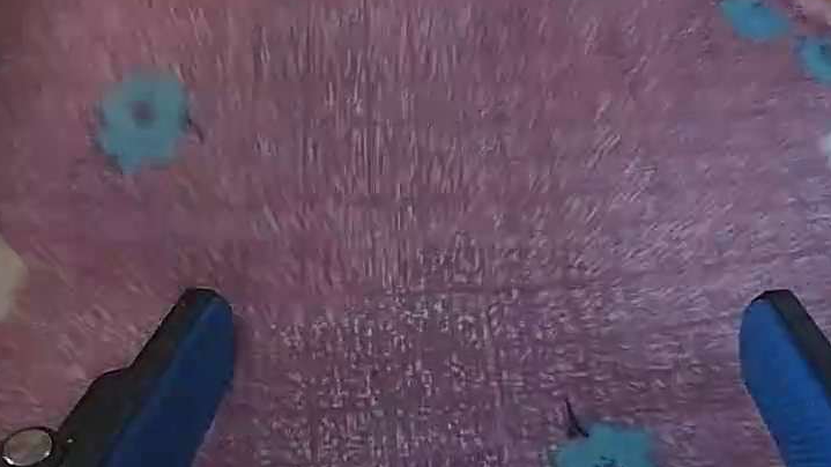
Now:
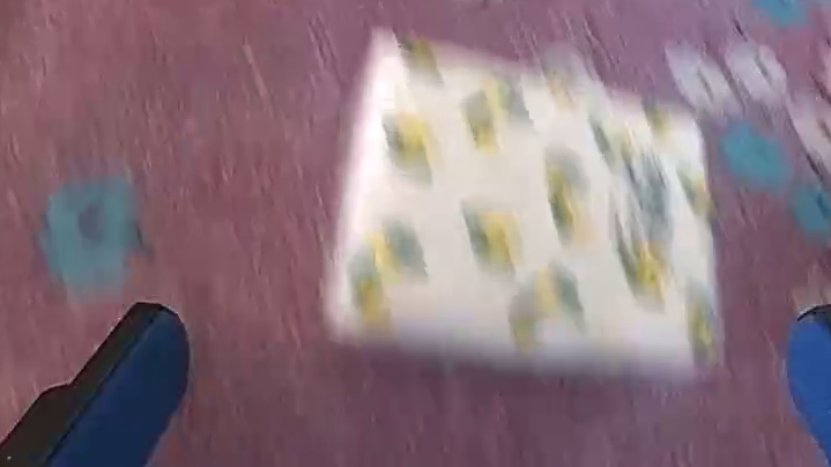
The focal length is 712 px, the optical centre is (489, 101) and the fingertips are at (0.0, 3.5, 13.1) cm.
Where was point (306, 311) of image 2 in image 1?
[349, 168]
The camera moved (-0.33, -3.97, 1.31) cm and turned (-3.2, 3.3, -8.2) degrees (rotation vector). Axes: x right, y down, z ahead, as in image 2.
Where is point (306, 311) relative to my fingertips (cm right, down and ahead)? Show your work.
Same point in image 1: (349, 168)
Lens distortion: small
With the camera's turn undone = (349, 168) rotated by (3.2, -3.3, 8.2) degrees = (301, 105)
Disparity in y = 105 - 311 = -206 px
Pixels from centre = 105 - 101 = 4 px
Depth = (focal length * move down - pixels from centre * move ahead) / disparity = (712 * (-3.97) - 4 * 1.31) / (-206) = (-2826.64 - 5.24) / (-206) = -2831.88 / (-206) = 13.7 cm
Right of the camera ≈ -3.7 cm
Down from the camera ≈ 4.3 cm
From the fingertips = (right, down, depth) - fingertips = (-3.7, 4.3, 13.7) - (0.0, 3.5, 13.1) = (-3.7, 0.8, 0.6) cm
Between the fingers? maybe
